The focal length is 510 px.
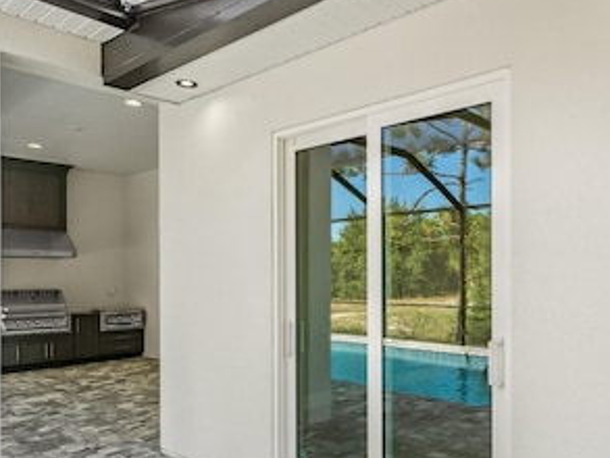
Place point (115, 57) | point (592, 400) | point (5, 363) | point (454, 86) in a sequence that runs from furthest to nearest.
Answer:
1. point (5, 363)
2. point (115, 57)
3. point (454, 86)
4. point (592, 400)

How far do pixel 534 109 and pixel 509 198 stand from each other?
40 cm

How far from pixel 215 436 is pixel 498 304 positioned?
2.49m

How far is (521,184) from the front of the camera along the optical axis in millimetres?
2095

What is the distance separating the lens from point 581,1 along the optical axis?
1.94 m

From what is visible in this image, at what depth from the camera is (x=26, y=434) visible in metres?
5.08

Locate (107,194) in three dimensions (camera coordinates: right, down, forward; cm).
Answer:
(-319, -53, 975)

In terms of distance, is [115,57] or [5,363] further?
[5,363]

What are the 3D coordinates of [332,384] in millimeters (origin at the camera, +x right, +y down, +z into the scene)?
(202, 988, 3199)

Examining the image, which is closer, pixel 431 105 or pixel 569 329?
pixel 569 329

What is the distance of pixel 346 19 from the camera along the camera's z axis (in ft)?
9.03

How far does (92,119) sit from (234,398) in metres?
3.83

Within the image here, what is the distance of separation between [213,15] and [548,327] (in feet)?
7.83

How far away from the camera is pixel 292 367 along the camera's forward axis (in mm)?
3392

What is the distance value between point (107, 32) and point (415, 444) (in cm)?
328

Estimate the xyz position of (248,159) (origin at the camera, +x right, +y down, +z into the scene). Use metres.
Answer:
(-0.32, -0.46, 3.66)

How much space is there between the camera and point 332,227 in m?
3.24

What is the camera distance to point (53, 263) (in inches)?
358

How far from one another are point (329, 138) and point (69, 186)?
23.5 ft

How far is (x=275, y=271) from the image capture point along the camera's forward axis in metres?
3.45

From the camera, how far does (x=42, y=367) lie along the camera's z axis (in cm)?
844

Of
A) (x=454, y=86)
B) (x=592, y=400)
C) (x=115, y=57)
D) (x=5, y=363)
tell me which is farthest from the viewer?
(x=5, y=363)

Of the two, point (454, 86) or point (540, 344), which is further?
point (454, 86)
